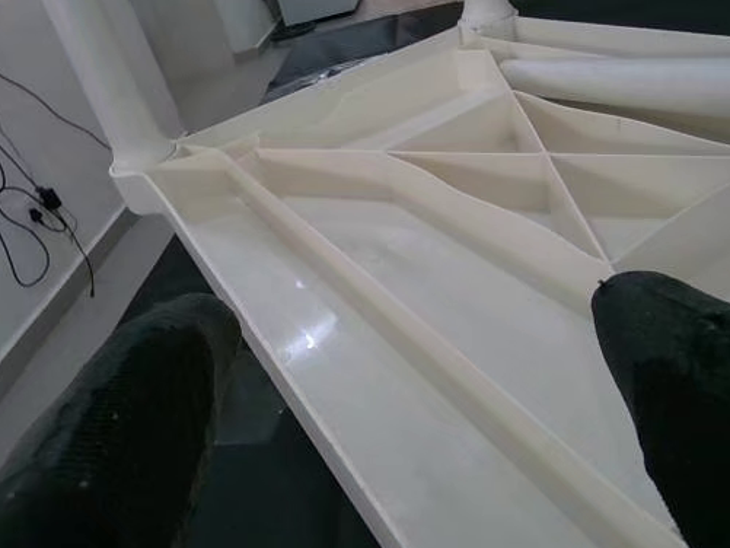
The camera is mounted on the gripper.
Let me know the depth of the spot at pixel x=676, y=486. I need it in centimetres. ~7.7cm
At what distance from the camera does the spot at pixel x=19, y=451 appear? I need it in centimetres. ~6.4cm
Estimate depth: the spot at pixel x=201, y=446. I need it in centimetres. ~8.5cm
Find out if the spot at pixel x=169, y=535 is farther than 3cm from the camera yes
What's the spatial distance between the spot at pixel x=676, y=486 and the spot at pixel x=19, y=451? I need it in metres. ~0.078m
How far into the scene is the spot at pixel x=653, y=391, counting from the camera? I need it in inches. ~3.2in
